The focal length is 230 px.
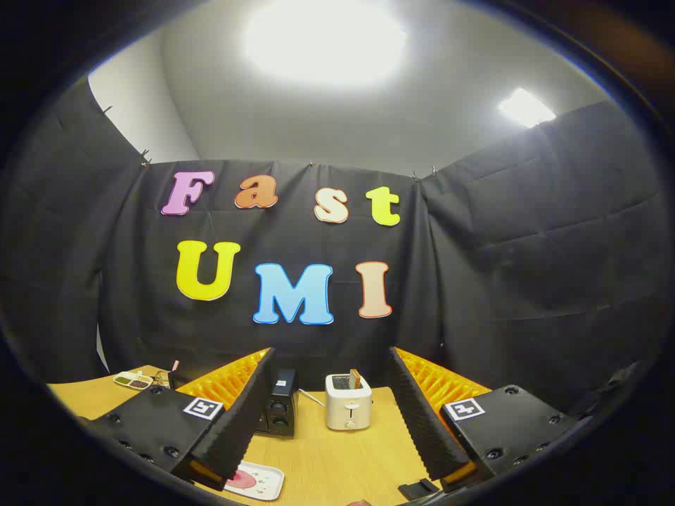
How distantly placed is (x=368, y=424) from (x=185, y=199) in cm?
143.2

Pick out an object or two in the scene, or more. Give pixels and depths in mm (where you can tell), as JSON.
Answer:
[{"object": "wooden table", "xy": [332, 457]}, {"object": "black toaster oven", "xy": [280, 411], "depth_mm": 389}, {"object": "white plate", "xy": [259, 481]}, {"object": "white pop-up toaster", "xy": [349, 402], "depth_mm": 465}]

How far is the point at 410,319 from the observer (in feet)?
3.377

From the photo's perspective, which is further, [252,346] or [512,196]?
[252,346]

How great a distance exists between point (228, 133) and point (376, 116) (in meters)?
1.811

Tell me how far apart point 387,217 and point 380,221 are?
0.054 metres

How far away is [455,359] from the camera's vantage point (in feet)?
2.447

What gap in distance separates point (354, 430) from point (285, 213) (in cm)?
110.9

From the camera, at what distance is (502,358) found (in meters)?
0.578

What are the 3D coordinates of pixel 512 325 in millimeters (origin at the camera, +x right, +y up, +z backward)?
(616, -283, -599)

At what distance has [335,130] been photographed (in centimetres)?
229.3

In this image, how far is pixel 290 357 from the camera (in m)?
0.880

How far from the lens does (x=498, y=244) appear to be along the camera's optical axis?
28.89 inches

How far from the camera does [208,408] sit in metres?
0.058

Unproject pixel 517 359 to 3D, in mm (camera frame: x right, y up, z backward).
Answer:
(625, -412, -522)

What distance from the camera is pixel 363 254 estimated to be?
1.134 metres

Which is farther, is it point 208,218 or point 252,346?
point 208,218

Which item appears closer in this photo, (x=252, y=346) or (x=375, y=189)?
(x=252, y=346)
